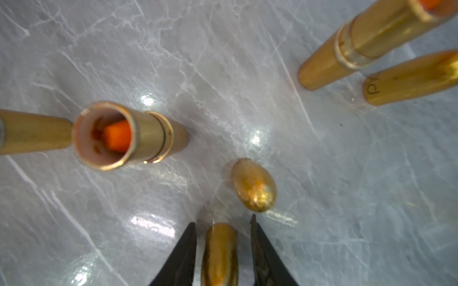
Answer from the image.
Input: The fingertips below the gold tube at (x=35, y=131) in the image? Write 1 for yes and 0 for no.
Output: 1
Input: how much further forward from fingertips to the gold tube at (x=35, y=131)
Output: 8 mm
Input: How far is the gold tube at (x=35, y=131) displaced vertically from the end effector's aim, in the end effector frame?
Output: up by 56 mm
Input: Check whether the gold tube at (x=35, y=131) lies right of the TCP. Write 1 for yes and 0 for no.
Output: 0
